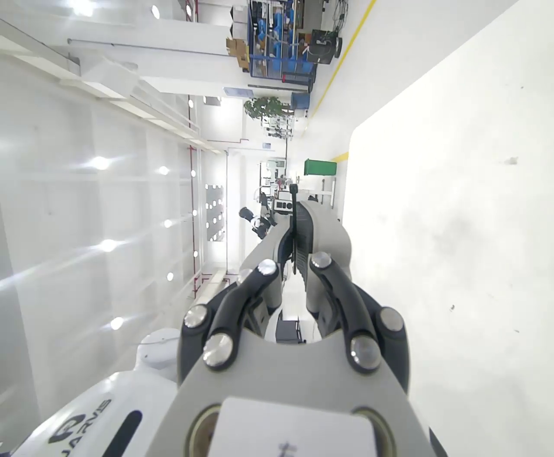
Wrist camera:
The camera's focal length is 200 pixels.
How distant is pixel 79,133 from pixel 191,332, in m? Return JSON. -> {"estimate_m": 5.367}
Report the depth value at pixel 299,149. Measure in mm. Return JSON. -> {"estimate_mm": 5686}
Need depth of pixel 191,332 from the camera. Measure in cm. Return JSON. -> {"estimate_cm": 6.8}
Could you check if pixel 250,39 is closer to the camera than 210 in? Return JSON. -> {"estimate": true}
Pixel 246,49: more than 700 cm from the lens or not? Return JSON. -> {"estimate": false}
